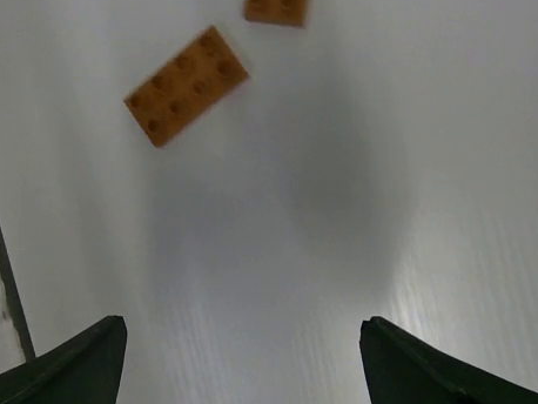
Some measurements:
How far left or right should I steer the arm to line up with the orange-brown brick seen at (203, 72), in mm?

left by 20

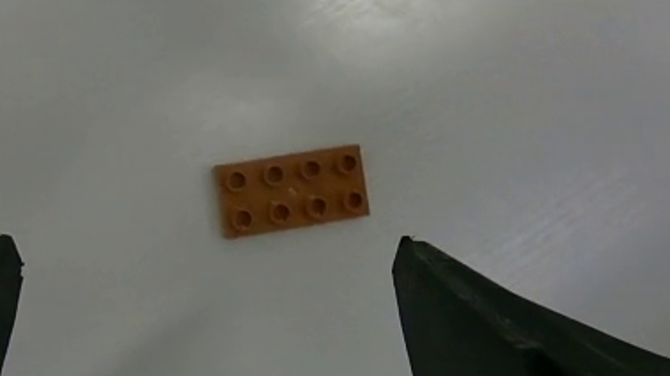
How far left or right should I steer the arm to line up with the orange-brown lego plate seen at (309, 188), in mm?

right by 39

